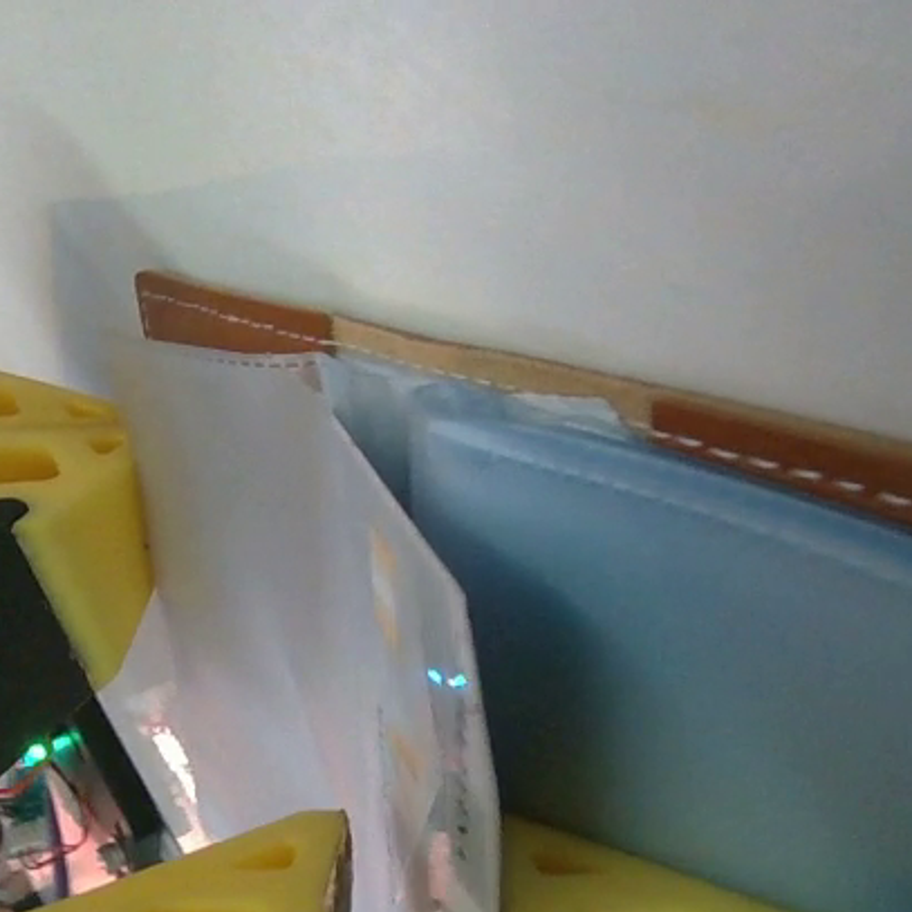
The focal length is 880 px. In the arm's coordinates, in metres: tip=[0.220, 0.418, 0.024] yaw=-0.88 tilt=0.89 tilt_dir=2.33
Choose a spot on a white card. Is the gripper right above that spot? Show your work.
White card: pixel (366, 650)
Going straight down, the gripper lands at: (418, 852)
Gap right in the picture: about -0.022 m
Gap up in the picture: about 0.010 m
Picture right, in the arm's axes = (cos(yaw), sin(yaw)) = (cos(-0.88), sin(-0.88)) = (0.637, -0.771)
Picture up, in the arm's axes = (-sin(yaw), cos(yaw)) = (0.771, 0.637)
Move = gap right * picture right + gap up * picture up = -0.022 * (0.637, -0.771) + 0.010 * (0.771, 0.637) = (-0.006, 0.023) m
New position = tip + move = (0.220, 0.418) + (-0.006, 0.023) = (0.214, 0.441) m
Distance to move = sqrt((-0.006)^2 + 0.023^2) = 0.024 m
Lined up (within 0.02 m)? 0.024 >= 0.02, so no
